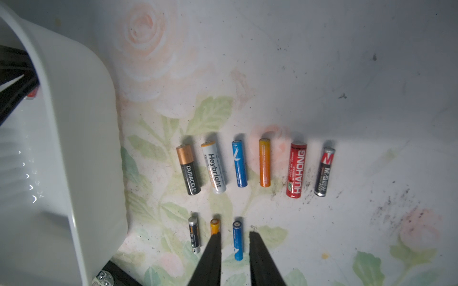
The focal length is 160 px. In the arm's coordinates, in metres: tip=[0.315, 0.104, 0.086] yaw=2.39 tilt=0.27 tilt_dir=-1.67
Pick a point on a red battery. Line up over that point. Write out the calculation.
Red battery: pixel (296, 167)
Spot straight below the gripper: (242, 184)
Offset right in the image ≈ 0.048 m
Offset up in the image ≈ 0.022 m
Image right, in the arm's axes = (cos(yaw), sin(yaw)) = (cos(2.39), sin(2.39)) = (-0.731, 0.683)
Image up, in the arm's axes = (-sin(yaw), cos(yaw)) = (-0.683, -0.731)
Move = offset right * image right + offset up * image up = 0.048 * (-0.731, 0.683) + 0.022 * (-0.683, -0.731) = (-0.050, 0.017) m
Goal = tip + move = (0.315, 0.104) + (-0.050, 0.017) = (0.265, 0.121) m
Length of the move = sqrt((-0.050)^2 + 0.017^2) = 0.053 m
Lined up before the move (within 0.02 m)? 0.053 >= 0.02, so no
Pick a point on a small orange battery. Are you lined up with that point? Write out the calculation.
Small orange battery: pixel (264, 142)
Spot straight below the gripper: (242, 184)
Offset right in the image ≈ 0.020 m
Offset up in the image ≈ 0.040 m
Image right, in the arm's axes = (cos(yaw), sin(yaw)) = (cos(2.39), sin(2.39)) = (-0.731, 0.683)
Image up, in the arm's axes = (-sin(yaw), cos(yaw)) = (-0.683, -0.731)
Move = offset right * image right + offset up * image up = 0.020 * (-0.731, 0.683) + 0.040 * (-0.683, -0.731) = (-0.042, -0.016) m
Goal = tip + move = (0.315, 0.104) + (-0.042, -0.016) = (0.273, 0.088) m
Length of the move = sqrt((-0.042)^2 + (-0.016)^2) = 0.045 m
Lined up (within 0.02 m)? 0.045 >= 0.02, so no
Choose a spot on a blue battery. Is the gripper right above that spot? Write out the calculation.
Blue battery: pixel (237, 144)
Spot straight below the gripper: (242, 184)
Offset right in the image ≈ -0.005 m
Offset up in the image ≈ 0.038 m
Image right, in the arm's axes = (cos(yaw), sin(yaw)) = (cos(2.39), sin(2.39)) = (-0.731, 0.683)
Image up, in the arm's axes = (-sin(yaw), cos(yaw)) = (-0.683, -0.731)
Move = offset right * image right + offset up * image up = -0.005 * (-0.731, 0.683) + 0.038 * (-0.683, -0.731) = (-0.022, -0.031) m
Goal = tip + move = (0.315, 0.104) + (-0.022, -0.031) = (0.293, 0.073) m
Length of the move = sqrt((-0.022)^2 + (-0.031)^2) = 0.038 m
Lined up (within 0.02 m)? 0.038 >= 0.02, so no
